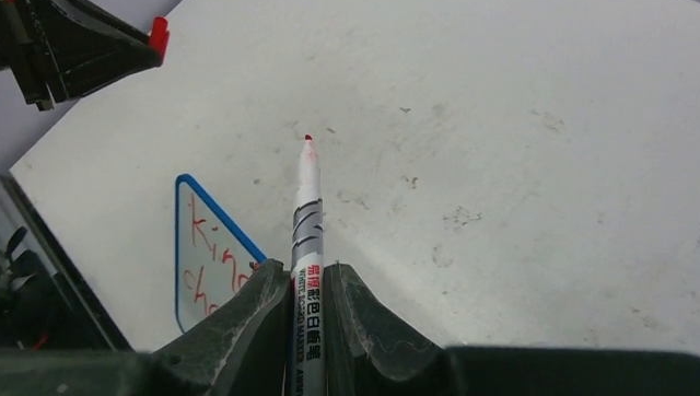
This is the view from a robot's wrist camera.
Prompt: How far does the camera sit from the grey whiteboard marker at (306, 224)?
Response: 149 mm.

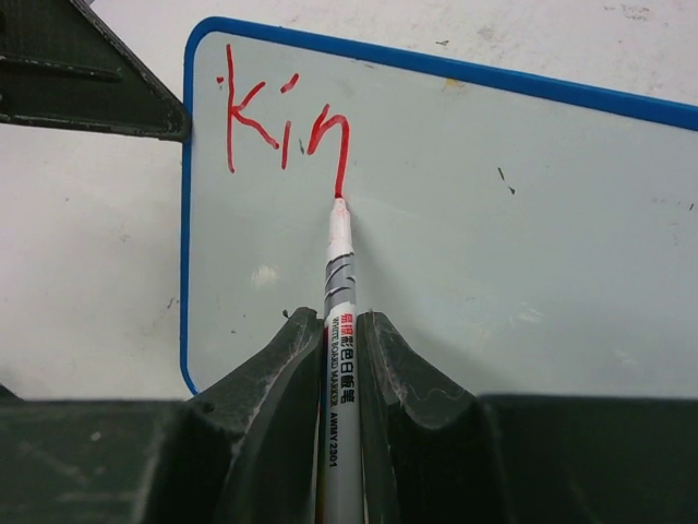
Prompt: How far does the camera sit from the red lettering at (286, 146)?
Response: 198 mm.

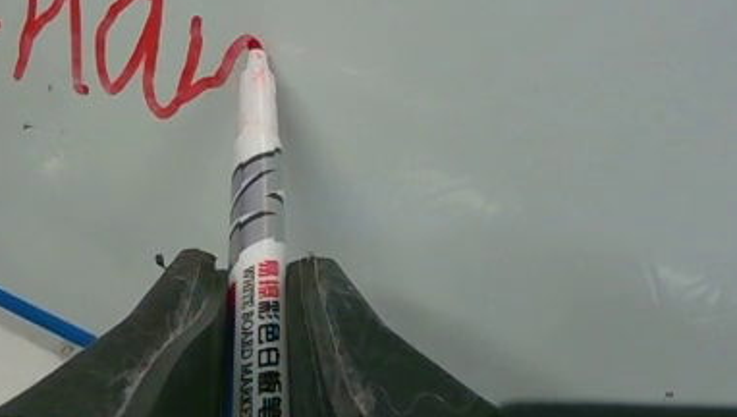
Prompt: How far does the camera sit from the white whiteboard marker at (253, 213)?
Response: 147 mm.

